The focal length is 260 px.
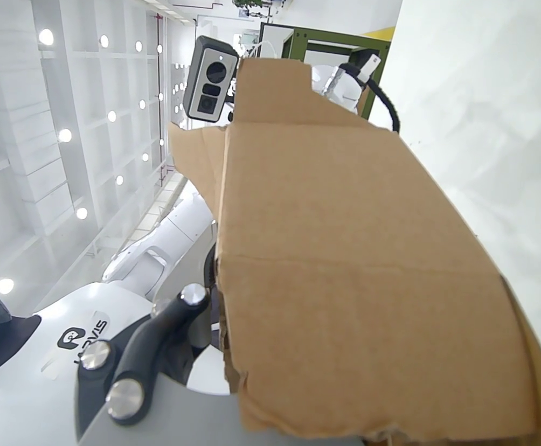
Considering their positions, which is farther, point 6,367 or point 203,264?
point 6,367

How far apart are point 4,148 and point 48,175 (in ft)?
2.549

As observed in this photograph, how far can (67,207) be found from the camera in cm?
454.0

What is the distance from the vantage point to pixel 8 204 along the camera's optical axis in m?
3.555

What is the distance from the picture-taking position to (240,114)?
117 mm

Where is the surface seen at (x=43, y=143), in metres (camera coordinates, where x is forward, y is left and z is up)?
(3.877, 4.005, 1.421)

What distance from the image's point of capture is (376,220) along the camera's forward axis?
0.267 feet

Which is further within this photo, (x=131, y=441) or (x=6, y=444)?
(x=6, y=444)

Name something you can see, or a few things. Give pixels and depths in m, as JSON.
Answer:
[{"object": "carton", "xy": [355, 271], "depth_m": 0.068}]

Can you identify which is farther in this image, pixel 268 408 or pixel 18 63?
pixel 18 63

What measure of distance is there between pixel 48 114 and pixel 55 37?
4.633 ft

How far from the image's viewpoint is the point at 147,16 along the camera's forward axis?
623.2 centimetres

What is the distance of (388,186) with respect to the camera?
95 millimetres

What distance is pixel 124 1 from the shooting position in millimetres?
5308

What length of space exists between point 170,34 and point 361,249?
8837 mm

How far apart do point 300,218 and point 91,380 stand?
7.2 cm

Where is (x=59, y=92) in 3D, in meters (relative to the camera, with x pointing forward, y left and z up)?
(4.133, 3.968, 2.486)

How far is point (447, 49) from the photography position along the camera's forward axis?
16.04 inches
